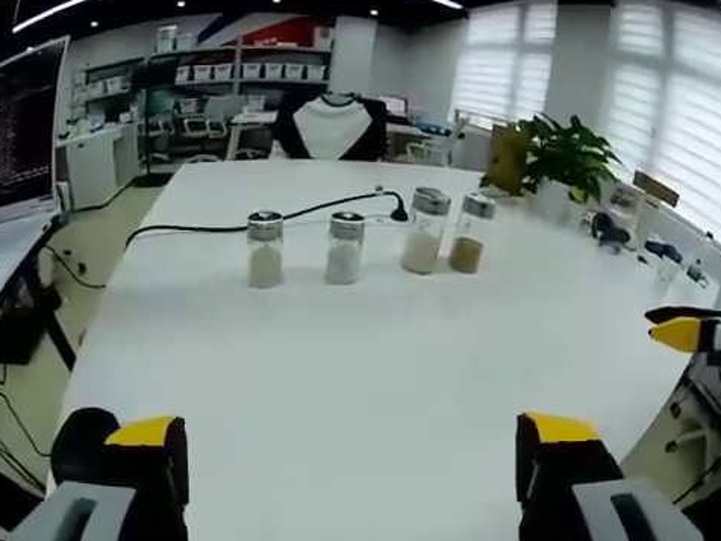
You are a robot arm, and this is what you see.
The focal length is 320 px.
How far back from the lens is the spot at pixel (468, 65)?
a. 6.98 m
b. 3.50 m

b.

how far is it the spot at pixel (436, 129) to the spot at pixel (576, 261)
a. 1.62 m
b. 3.24 m

b.

How long would a straight line from the spot at pixel (468, 65) to the spot at pixel (184, 93) be?
a. 7.16 m
b. 1.46 m
c. 2.48 m
d. 4.21 m

d.

Quick check: how far is the spot at pixel (284, 126) from the spot at pixel (459, 64)?
a. 1.48 m
b. 3.80 m
c. 6.08 m
d. 2.37 m

b.

how far away is the spot at pixel (364, 520) from the camera in this shot
a. 0.06 m
b. 0.17 m
c. 0.10 m
d. 0.30 m

b.

Judging by depth only, is the spot at pixel (284, 126) nearer to the viewer than the spot at pixel (184, 93)?
a. No
b. Yes

b.

